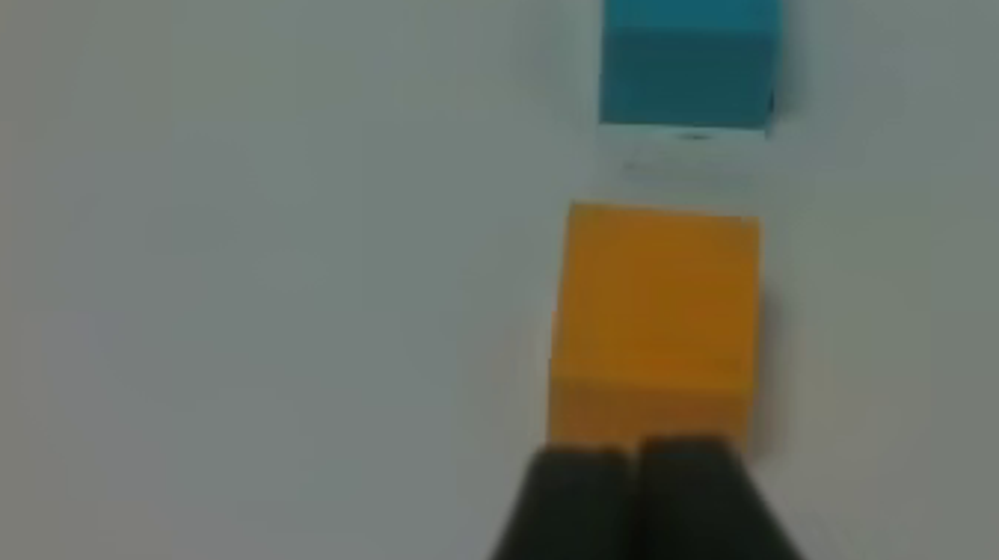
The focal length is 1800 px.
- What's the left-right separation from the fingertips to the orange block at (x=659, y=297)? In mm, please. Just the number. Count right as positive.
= 25
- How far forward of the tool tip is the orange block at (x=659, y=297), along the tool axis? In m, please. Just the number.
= 0.218
